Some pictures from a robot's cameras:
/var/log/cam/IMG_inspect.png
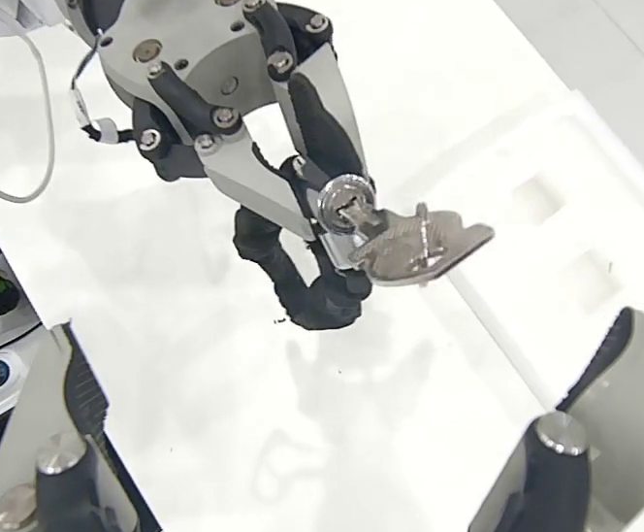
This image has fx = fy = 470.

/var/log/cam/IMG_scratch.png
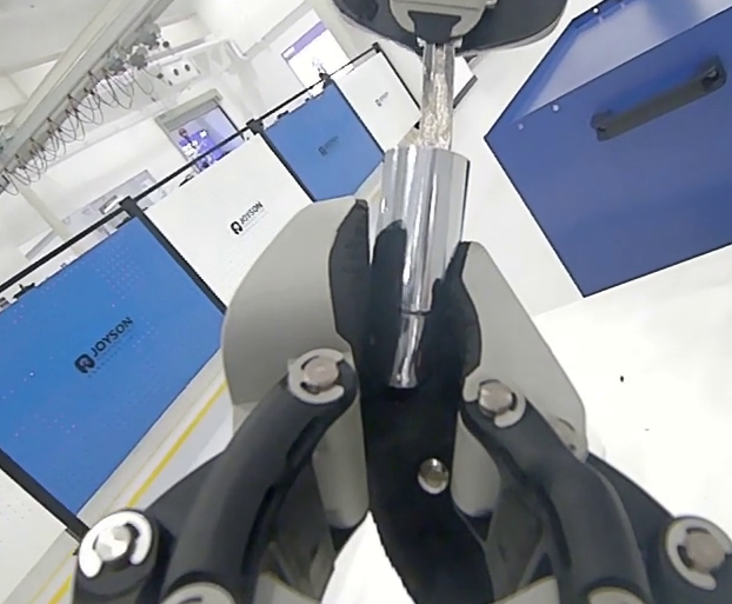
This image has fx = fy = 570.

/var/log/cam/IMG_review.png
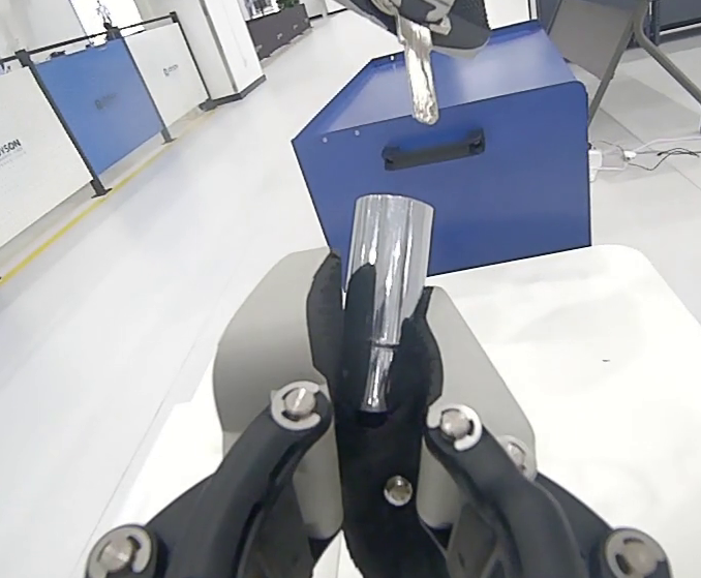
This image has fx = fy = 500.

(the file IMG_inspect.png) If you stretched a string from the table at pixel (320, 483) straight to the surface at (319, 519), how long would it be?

It comes to 3.4 centimeters.

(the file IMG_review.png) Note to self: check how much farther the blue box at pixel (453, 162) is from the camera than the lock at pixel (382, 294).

57.0 centimeters more distance.

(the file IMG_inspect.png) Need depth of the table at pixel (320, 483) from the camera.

About 44.0 centimeters.

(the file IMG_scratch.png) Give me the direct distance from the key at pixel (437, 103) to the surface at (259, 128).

Close to 469.2 centimeters.

